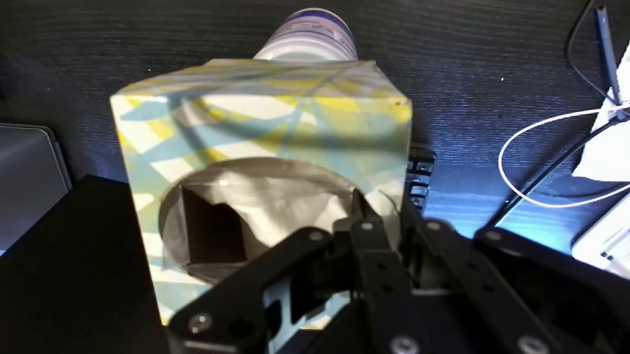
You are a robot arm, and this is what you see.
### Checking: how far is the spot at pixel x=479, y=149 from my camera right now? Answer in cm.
It's 52.5 centimetres away.

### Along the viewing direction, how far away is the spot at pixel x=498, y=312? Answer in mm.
79 millimetres, roughly.

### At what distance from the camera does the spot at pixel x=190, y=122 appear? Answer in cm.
Roughly 13.4 centimetres from the viewpoint.

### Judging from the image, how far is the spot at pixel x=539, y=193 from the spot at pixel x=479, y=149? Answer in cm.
Estimated: 13.2 centimetres.

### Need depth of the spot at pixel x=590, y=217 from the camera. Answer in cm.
Around 58.1 centimetres.

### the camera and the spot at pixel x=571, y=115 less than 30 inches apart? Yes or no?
Yes.

